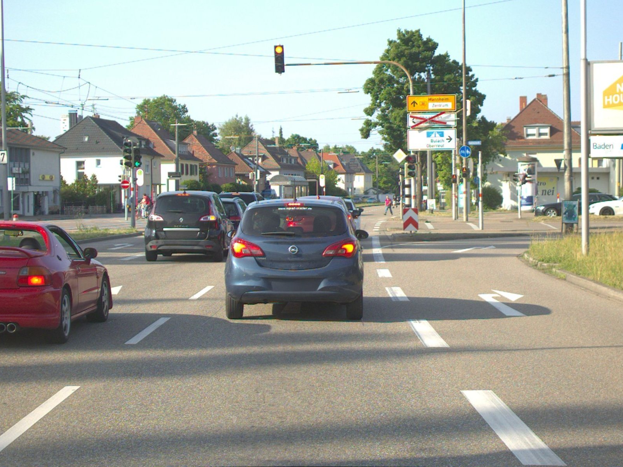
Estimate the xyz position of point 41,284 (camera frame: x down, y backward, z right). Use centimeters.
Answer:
(48, -1263, -256)

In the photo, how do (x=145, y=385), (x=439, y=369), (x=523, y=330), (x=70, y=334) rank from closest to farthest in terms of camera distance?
1. (x=145, y=385)
2. (x=439, y=369)
3. (x=70, y=334)
4. (x=523, y=330)

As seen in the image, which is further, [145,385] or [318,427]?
[145,385]

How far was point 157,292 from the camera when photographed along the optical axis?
2092 centimetres

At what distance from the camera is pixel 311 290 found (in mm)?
15686

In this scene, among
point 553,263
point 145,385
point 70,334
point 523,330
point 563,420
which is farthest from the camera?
point 553,263

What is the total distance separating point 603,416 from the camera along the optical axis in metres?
9.54

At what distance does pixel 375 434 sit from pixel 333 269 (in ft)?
23.3

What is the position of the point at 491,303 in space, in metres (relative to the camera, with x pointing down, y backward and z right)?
(1.01, -19.25, 2.59)

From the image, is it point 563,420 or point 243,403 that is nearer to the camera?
point 563,420

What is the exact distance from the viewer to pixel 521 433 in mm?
8677

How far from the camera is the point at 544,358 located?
1284cm

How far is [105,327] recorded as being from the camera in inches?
604

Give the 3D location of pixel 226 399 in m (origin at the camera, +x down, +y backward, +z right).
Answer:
(1.24, -10.02, -0.64)

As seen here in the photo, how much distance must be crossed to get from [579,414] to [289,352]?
416 centimetres

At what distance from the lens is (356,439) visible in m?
8.41

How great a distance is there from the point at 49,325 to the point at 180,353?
1.31 meters

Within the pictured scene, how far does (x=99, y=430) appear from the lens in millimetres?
8670

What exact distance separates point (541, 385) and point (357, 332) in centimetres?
437

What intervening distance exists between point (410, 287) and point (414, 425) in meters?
13.6

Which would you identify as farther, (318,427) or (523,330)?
(523,330)

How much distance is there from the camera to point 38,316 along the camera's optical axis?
40.9 ft

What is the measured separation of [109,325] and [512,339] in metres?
4.61
